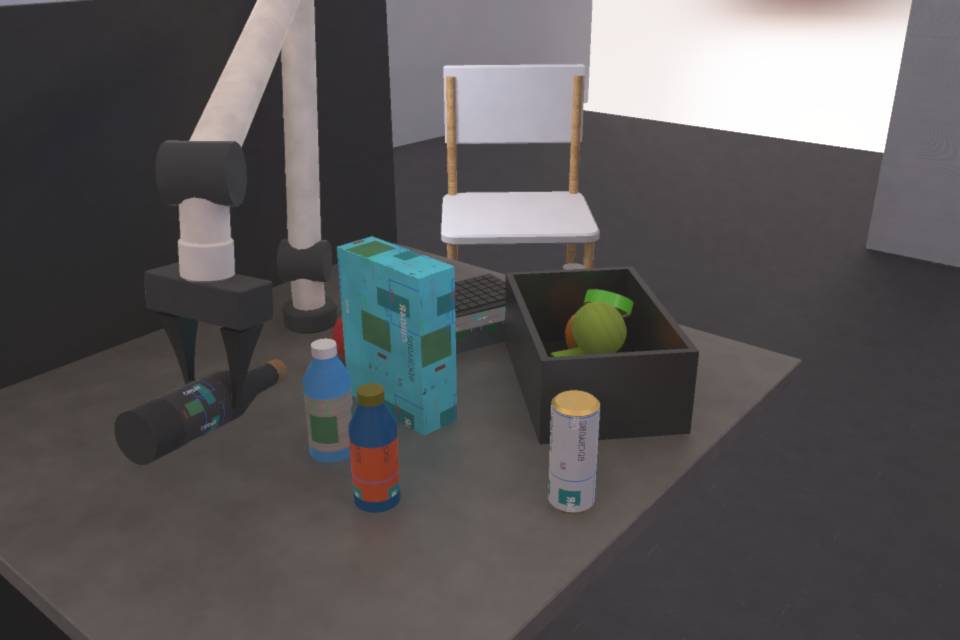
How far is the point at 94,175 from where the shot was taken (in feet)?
4.239

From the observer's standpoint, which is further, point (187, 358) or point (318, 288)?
point (318, 288)

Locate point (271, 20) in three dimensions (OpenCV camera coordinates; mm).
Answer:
(-272, -391, 1146)

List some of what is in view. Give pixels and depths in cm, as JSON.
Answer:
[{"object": "box", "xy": [400, 329], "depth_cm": 111.1}]

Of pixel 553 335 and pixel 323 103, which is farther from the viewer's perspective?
pixel 323 103

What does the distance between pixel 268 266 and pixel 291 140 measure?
1.005 feet

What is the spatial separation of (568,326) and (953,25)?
8.712 feet

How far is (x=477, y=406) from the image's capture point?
121.4cm

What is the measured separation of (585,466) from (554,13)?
5.538 m

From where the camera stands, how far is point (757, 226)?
389.4 cm

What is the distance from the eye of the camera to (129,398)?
1.239 meters

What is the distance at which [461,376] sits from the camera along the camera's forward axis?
129.4 cm

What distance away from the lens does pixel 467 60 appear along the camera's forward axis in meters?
5.537

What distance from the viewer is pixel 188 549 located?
0.940 metres

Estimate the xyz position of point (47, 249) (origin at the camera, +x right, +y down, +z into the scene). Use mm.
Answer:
(-624, -102, 1266)

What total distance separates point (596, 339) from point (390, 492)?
1.201 feet

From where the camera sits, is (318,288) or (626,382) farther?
(318,288)

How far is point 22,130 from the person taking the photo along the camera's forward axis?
1.196 meters
